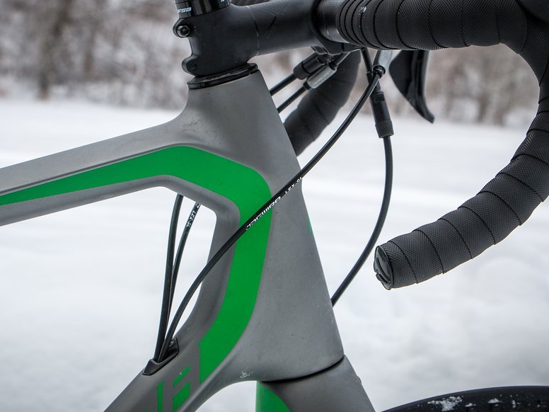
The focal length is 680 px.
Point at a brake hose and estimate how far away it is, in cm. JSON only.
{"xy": [267, 207], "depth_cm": 38.9}
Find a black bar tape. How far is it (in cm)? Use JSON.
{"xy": [528, 158], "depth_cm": 34.3}
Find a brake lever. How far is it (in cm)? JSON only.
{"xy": [418, 59], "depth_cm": 49.9}
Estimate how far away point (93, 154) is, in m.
0.382
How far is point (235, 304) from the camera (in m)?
0.402
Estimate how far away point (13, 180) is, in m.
0.375
